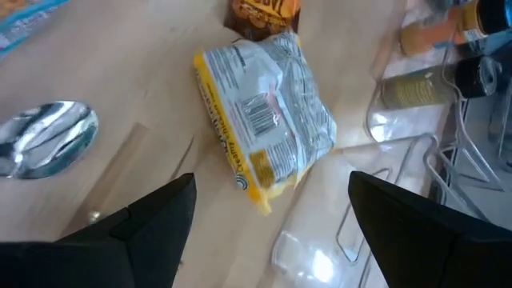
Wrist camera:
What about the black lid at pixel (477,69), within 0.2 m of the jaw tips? No
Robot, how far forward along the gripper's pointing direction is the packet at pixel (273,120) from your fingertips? Roughly 10.3 cm
